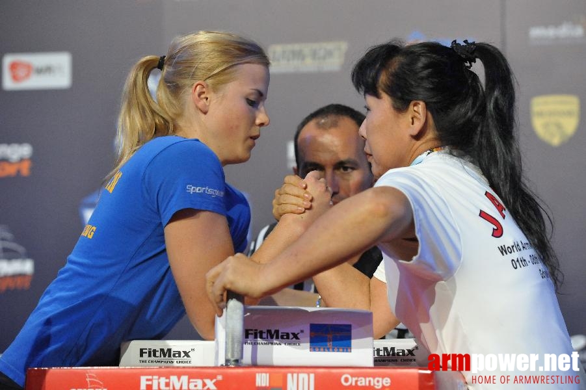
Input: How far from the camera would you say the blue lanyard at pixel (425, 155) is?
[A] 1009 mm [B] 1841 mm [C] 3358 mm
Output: [B]
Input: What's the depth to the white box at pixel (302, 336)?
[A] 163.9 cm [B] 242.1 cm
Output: [A]
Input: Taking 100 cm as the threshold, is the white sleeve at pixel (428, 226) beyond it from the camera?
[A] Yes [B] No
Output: [A]
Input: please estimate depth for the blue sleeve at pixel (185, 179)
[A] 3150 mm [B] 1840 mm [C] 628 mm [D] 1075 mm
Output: [B]
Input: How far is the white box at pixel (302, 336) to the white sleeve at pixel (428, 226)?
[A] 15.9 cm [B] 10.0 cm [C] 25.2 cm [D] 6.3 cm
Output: [C]
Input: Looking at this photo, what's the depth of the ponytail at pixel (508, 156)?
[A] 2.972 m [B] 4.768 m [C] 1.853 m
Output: [C]
